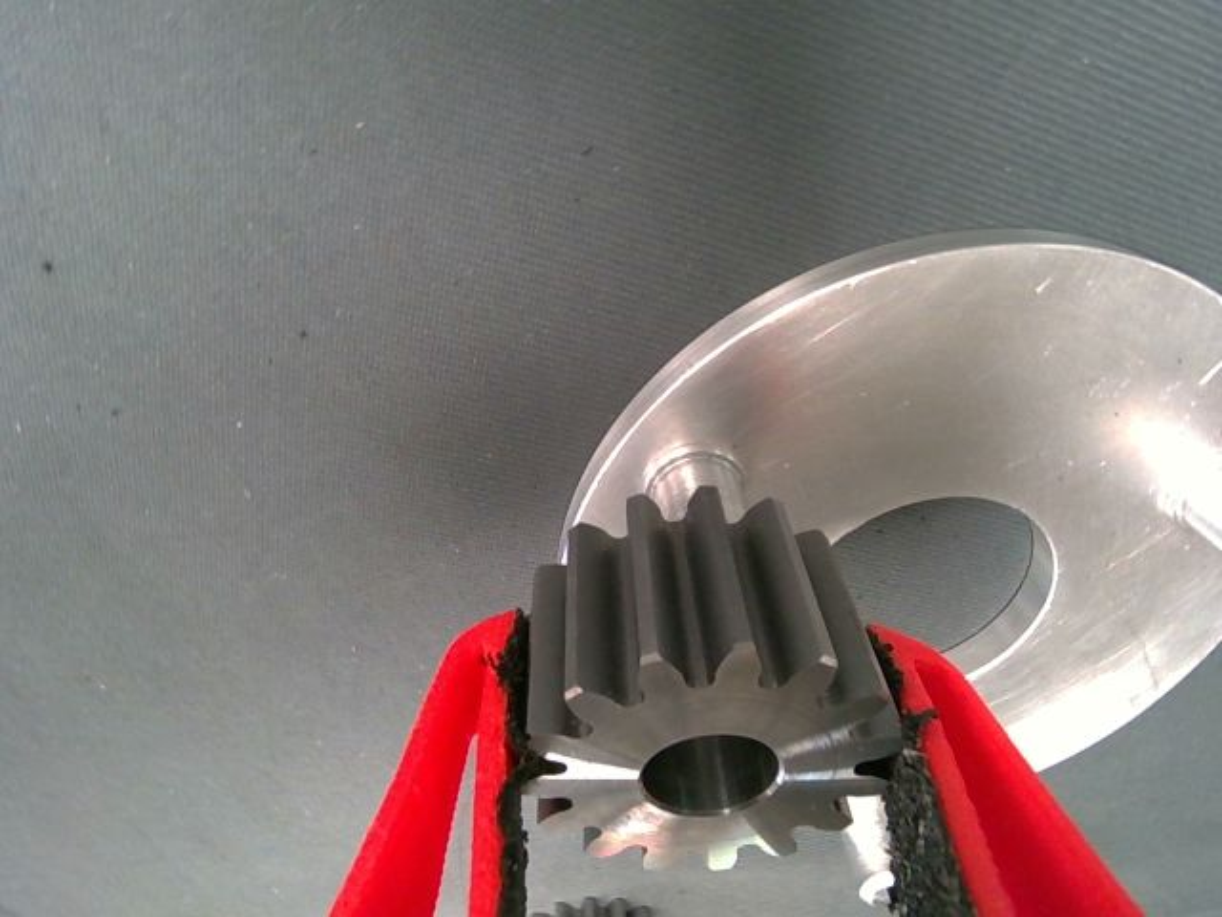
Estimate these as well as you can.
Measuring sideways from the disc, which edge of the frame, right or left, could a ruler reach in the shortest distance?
right
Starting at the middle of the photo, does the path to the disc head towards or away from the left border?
away from
